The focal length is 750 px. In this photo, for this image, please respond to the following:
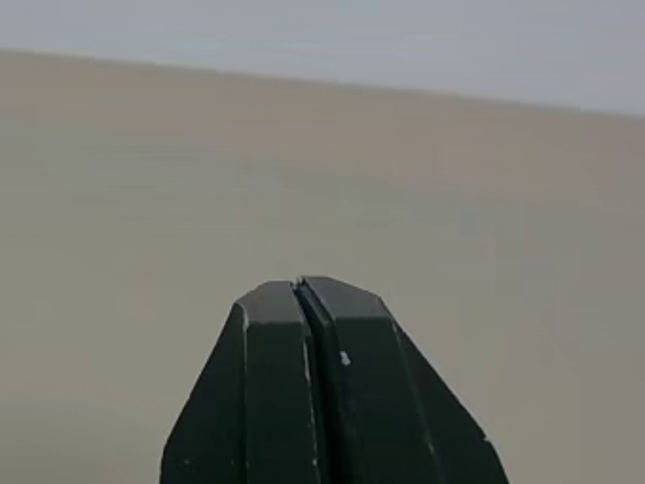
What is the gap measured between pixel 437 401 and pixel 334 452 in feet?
0.04

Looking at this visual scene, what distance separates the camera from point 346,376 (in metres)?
0.07

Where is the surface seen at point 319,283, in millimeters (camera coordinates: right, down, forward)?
(0, 5, 89)

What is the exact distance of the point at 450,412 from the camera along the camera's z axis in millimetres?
72

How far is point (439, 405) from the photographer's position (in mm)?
73

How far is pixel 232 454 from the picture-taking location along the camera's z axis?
6.6 centimetres

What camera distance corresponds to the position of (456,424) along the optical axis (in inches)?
2.82

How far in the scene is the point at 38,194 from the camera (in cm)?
44.1

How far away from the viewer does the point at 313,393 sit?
0.238 feet

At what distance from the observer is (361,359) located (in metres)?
0.08

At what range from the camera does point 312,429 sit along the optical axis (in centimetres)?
6.8

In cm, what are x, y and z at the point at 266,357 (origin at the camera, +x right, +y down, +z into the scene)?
(-0.6, 1.1, 7.5)

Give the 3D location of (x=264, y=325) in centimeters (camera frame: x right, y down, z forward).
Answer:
(-0.6, 0.9, 7.9)
